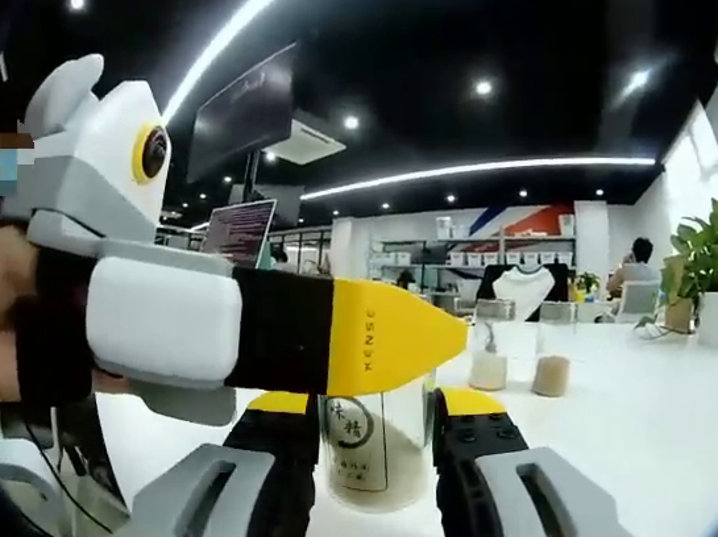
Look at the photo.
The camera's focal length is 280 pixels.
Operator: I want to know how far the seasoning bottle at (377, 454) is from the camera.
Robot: 0.08 m
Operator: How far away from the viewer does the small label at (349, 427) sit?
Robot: 0.08 m
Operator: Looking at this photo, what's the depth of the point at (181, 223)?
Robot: 5.25 m
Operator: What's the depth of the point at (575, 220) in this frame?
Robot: 3.76 m
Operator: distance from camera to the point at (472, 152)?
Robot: 3.57 m
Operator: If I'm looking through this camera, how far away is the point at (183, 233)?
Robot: 5.26 m
